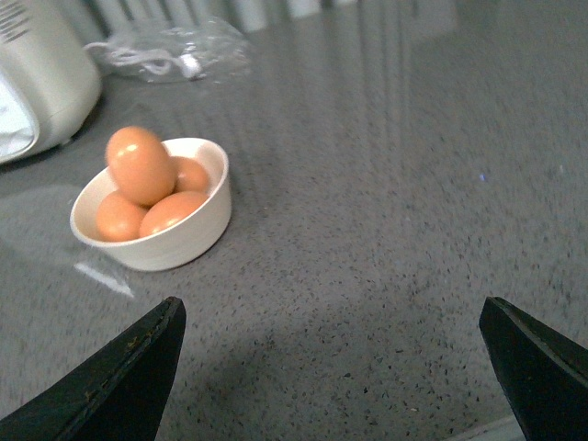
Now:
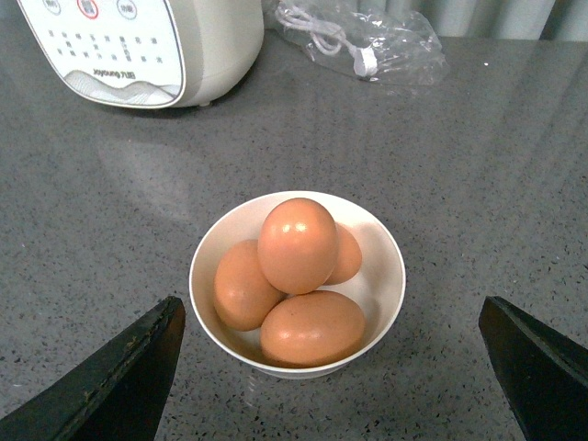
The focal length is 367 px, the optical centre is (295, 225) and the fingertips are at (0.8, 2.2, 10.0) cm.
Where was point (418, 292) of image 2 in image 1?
[261, 184]
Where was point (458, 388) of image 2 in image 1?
[300, 221]
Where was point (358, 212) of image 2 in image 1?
[191, 142]
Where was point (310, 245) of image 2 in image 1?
[142, 157]
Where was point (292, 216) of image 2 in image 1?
[121, 143]
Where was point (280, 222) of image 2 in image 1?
[115, 152]
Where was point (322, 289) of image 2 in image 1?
[176, 195]
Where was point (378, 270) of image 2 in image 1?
[218, 173]
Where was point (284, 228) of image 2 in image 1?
[119, 154]
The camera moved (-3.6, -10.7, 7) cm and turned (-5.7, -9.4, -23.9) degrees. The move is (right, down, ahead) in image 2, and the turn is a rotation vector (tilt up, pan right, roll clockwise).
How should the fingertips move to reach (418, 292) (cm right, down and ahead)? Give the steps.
Same point in image 1: (261, 184)
Lens distortion: small
Without the rotation = (261, 184) rotated by (5.7, 9.4, 23.9) degrees = (347, 149)
Parallax in y = 149 − 292 = -143 px
Pixels from centre = 149 − 225 = -76 px
Depth = (focal length × move down − pixels from centre × move ahead) / parallax = (367 × (-10.7) − (-76) × 7) / (-143) = (-3926.9 − (-532)) / (-143) = -3394.9 / (-143) = 23.7 cm
Right of the camera = (x − centre x) × depth / focal length = (418 − 295) × 23.7 / 367 = 7.9 cm
Down from the camera = (y − centre y) × depth / focal length = (292 − 225) × 23.7 / 367 = 4.3 cm
From the fingertips = (right, down, depth) − fingertips = (7.9, 4.3, 23.7) − (0.8, 2.2, 10.0) = (7.1, 2.1, 13.7) cm
If I closed now, would that point be between the fingertips? no
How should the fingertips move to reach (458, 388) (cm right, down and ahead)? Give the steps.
Same point in image 1: (300, 221)
Lens distortion: small
Without the rotation = (300, 221) rotated by (5.7, 9.4, 23.9) degrees = (368, 200)
Parallax in y = 200 − 388 = -188 px
Pixels from centre = 200 − 225 = -25 px
Depth = (focal length × move down − pixels from centre × move ahead) / parallax = (367 × (-10.7) − (-25) × 7) / (-188) = (-3926.9 − (-175)) / (-188) = -3751.9 / (-188) = 20.0 cm
Right of the camera ≈ 9.0 cm
Down from the camera ≈ 9.0 cm
From the fingertips = (right, down, depth) − fingertips = (9.0, 9.0, 20.0) − (0.8, 2.2, 10.0) = (8.2, 6.8, 10.0) cm
If I closed now, would that point be between the fingertips? no
